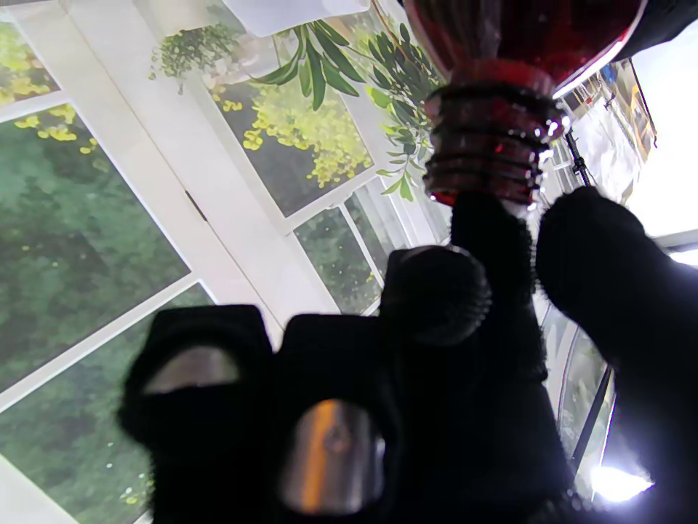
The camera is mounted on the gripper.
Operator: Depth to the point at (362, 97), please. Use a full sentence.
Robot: The camera is separated from the point at (362, 97) by 62.7 cm.
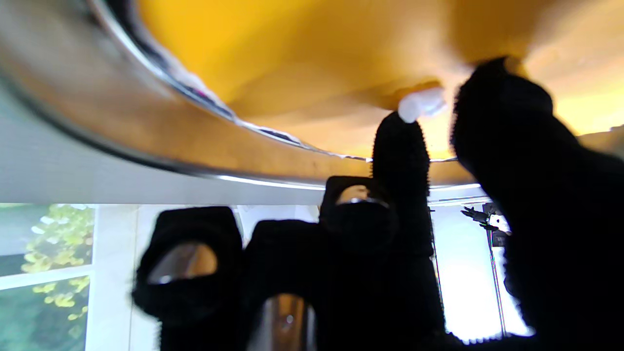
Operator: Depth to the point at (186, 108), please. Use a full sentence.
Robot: The camera is separated from the point at (186, 108) by 6.9 cm.
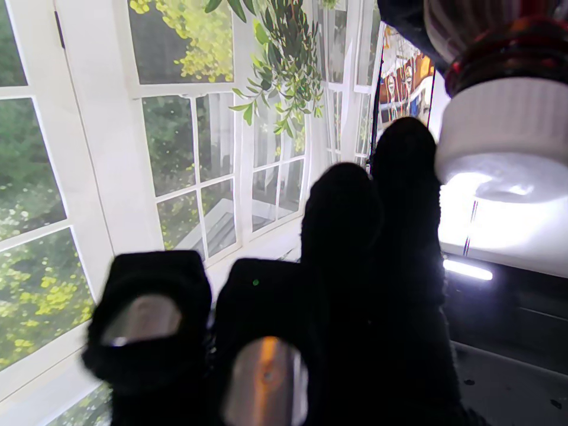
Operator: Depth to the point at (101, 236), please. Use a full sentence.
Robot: The camera is separated from the point at (101, 236) by 50.1 cm.
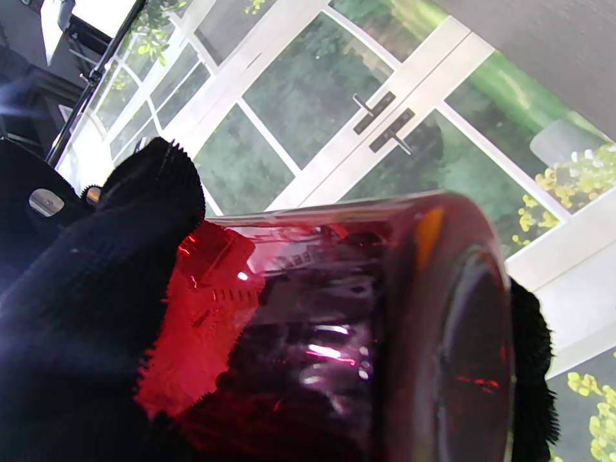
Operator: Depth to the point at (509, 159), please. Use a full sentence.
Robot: The camera is separated from the point at (509, 159) by 46.3 cm.
